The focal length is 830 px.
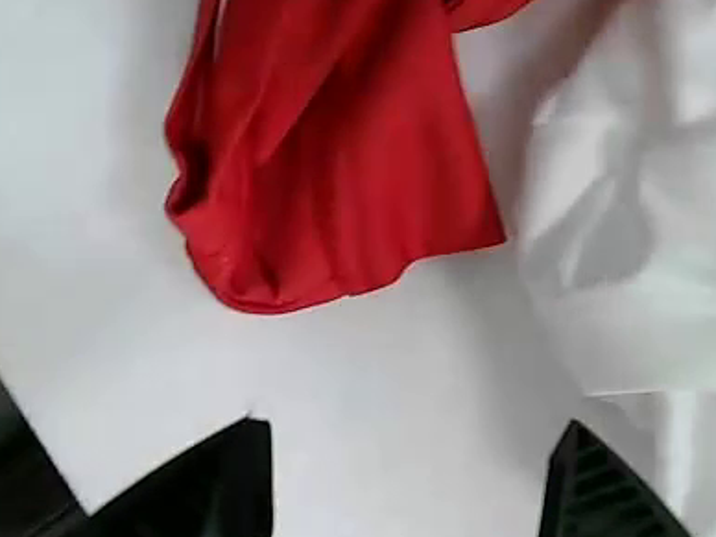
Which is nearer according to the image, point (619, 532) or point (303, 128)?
point (619, 532)

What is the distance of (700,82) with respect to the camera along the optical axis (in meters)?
0.184

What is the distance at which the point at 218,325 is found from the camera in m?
0.237

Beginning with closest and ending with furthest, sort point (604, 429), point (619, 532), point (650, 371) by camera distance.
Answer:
point (619, 532) < point (650, 371) < point (604, 429)

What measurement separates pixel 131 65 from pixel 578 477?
185 mm

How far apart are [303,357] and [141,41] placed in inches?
4.08

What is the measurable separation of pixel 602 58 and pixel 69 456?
0.595 feet

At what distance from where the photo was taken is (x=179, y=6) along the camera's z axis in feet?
0.801

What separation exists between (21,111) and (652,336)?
18.9 centimetres

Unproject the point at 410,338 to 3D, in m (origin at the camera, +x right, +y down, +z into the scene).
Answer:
(0.014, 0.019, 0.228)

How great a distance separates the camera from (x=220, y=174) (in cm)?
20.0

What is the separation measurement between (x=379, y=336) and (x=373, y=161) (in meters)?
0.050

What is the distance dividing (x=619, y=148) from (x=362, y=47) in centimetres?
6.7

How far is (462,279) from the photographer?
8.93 inches

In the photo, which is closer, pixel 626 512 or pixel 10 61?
pixel 626 512

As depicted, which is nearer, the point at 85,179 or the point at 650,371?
the point at 650,371

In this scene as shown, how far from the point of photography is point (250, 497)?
0.122 metres

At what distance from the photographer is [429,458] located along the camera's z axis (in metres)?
0.225

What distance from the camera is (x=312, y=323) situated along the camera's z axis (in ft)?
0.763

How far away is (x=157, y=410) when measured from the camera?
0.238 metres

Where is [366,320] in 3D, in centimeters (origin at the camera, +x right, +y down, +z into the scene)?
(0.2, 1.4, 23.0)

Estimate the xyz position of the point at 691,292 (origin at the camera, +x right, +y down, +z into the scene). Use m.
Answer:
(0.069, 0.005, 0.177)

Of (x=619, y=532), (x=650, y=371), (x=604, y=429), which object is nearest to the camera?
(x=619, y=532)
